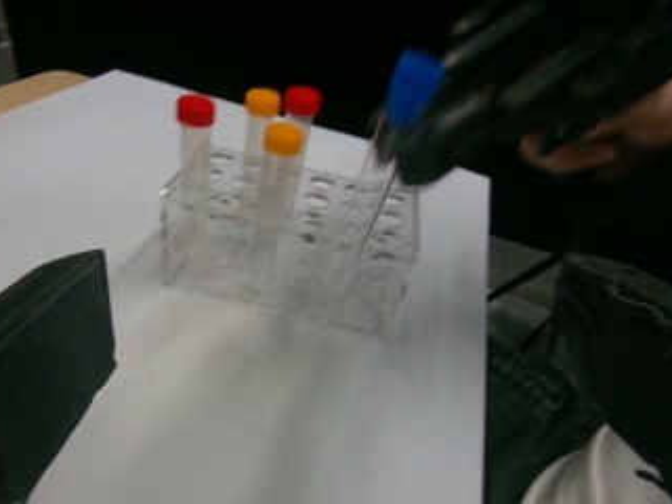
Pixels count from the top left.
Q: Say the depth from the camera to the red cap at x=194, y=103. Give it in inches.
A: 9.5 inches.
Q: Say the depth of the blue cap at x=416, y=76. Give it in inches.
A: 6.3 inches.
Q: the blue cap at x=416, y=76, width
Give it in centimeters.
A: 1.5 centimeters.
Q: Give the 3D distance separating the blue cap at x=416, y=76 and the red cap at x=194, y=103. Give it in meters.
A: 0.127 meters.
